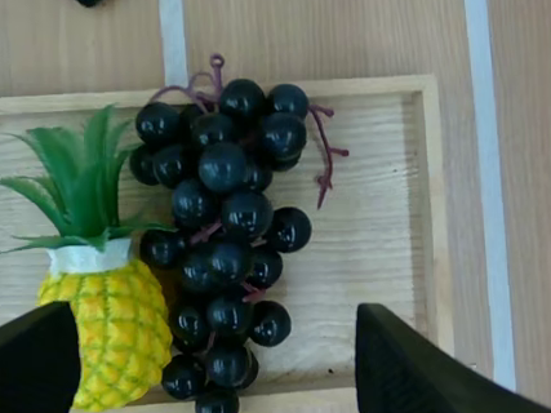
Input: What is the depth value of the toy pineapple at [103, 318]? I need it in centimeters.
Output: around 20.6 cm
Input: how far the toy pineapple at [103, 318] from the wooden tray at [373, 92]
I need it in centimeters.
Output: around 16.2 cm
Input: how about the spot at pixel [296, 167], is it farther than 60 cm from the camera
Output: no
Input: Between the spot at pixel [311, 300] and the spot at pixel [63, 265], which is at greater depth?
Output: the spot at pixel [311, 300]
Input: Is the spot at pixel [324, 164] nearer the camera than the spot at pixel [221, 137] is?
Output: no
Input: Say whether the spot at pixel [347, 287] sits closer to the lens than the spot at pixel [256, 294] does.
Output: no
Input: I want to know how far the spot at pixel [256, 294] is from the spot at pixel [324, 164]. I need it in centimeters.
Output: around 8.1 cm
